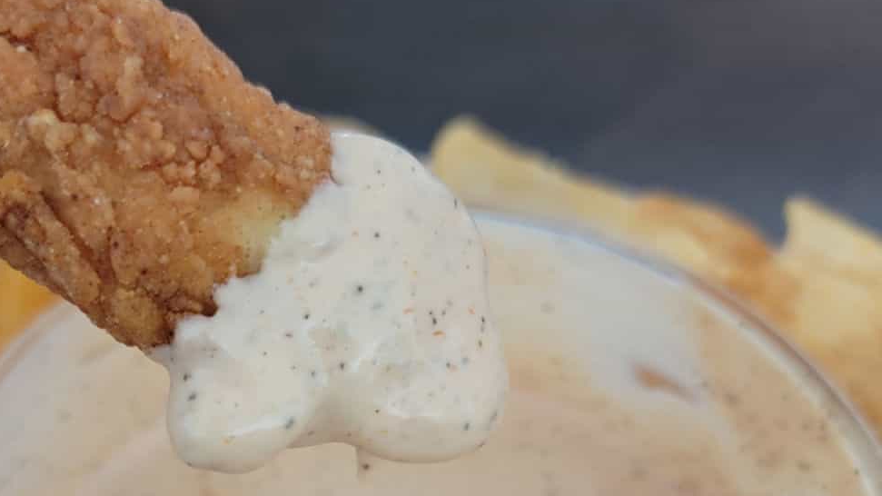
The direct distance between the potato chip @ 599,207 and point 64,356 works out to 0.069 meters.
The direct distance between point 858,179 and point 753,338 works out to 0.077 meters.
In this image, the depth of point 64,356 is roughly 0.228 meters.
